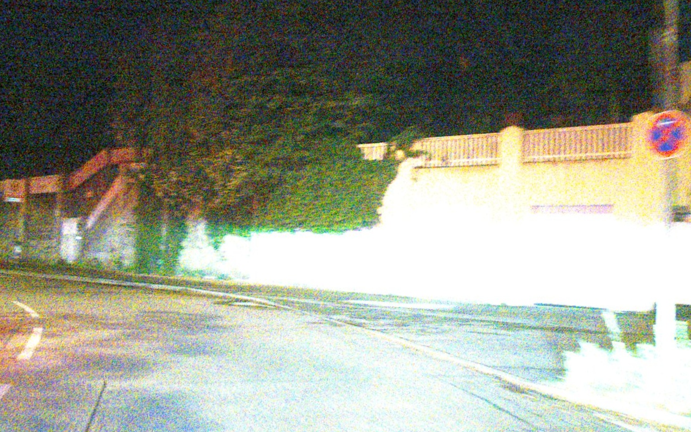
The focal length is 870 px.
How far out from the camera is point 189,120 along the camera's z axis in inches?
1039

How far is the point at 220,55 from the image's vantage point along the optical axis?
84.2 feet

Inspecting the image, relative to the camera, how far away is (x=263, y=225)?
24.7 meters

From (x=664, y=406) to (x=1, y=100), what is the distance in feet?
129

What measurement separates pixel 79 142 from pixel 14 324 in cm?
2470

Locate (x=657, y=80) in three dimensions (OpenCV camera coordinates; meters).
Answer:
(7.18, -2.97, 19.53)

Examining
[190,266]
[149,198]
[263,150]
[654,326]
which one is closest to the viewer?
[654,326]

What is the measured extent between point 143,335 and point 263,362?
304 cm

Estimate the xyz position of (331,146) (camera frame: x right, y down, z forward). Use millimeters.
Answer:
(-382, -1813, 23676)

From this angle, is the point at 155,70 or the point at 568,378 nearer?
the point at 568,378

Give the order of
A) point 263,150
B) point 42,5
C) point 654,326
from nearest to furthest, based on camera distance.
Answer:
point 654,326, point 263,150, point 42,5

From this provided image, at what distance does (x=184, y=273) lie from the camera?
92.8 feet

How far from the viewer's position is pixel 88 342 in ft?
37.8

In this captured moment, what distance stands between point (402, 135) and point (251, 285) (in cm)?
626

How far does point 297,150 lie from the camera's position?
77.3ft

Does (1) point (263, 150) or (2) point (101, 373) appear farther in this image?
(1) point (263, 150)

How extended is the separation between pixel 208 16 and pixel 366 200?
1005cm

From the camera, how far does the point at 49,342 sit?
11.3 m

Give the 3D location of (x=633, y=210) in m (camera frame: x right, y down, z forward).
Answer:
(5.76, -0.10, 17.04)

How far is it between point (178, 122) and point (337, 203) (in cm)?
631

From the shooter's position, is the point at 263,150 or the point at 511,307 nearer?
the point at 511,307

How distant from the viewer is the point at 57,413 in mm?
6981

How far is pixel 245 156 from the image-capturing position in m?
23.9
